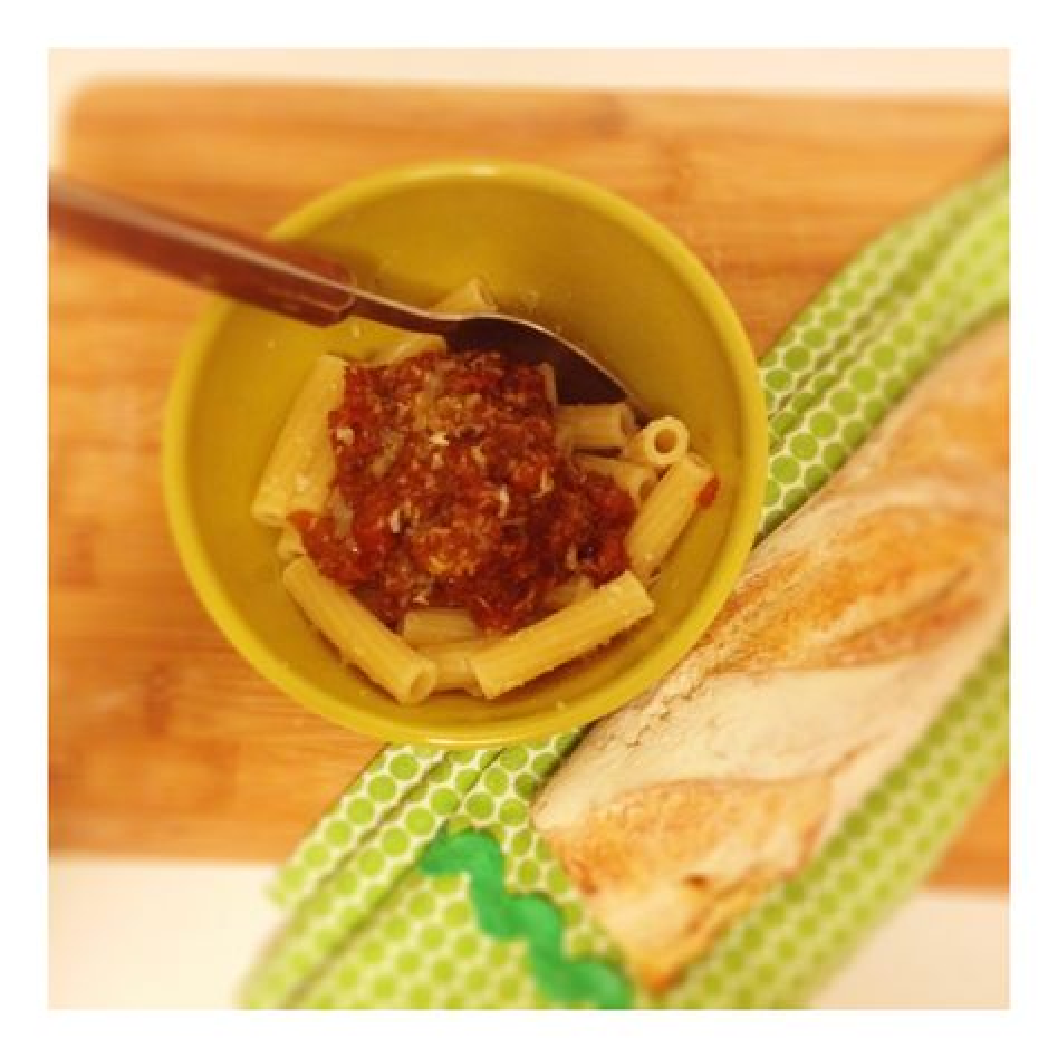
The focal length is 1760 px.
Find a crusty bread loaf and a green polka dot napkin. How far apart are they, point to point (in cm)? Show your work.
Crusty bread loaf: pixel (797, 677), depth ≈ 48.7 cm
Green polka dot napkin: pixel (465, 815), depth ≈ 48.5 cm
Gap in the image plane ≈ 9.9 cm
Depth gap = 48.7 - 48.5 = 0.2 cm
Total distance = √(gap in the image plane² + depth gap²) = √(9.9² + 0.2²) = 9.9 cm
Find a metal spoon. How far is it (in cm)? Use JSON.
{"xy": [304, 282], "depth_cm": 44.3}
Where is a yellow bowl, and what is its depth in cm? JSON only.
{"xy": [539, 280], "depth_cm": 47.4}
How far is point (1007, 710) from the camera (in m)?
0.491
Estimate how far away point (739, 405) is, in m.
0.448
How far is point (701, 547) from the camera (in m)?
0.451
